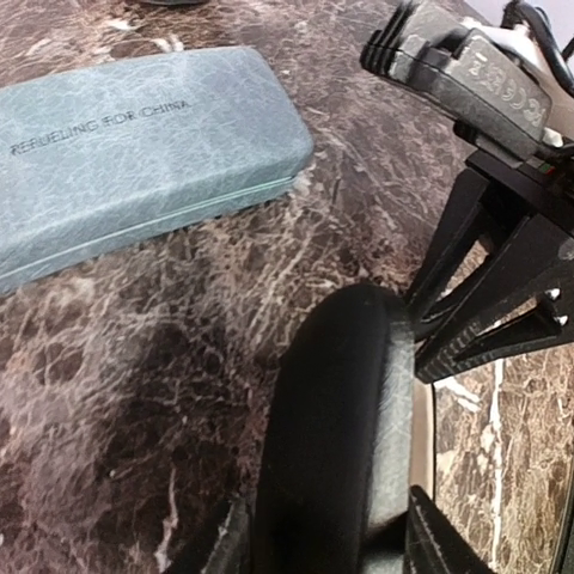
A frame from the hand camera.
1. To get the tool pointing straight at the blue-grey case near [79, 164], which way do I go and by how much?
1) 3.0 inches to the right and 3.1 inches up
2) 3.0 inches to the left and 3.1 inches up
3) 3.0 inches to the right and 3.1 inches down
4) 3.0 inches to the left and 3.1 inches down
2) 3.0 inches to the left and 3.1 inches up
2. How far should I advance the hand so its fingertips are level with the blue-grey case?
1) 2.1 inches
2) 3.1 inches
3) 1.5 inches
1) 2.1 inches
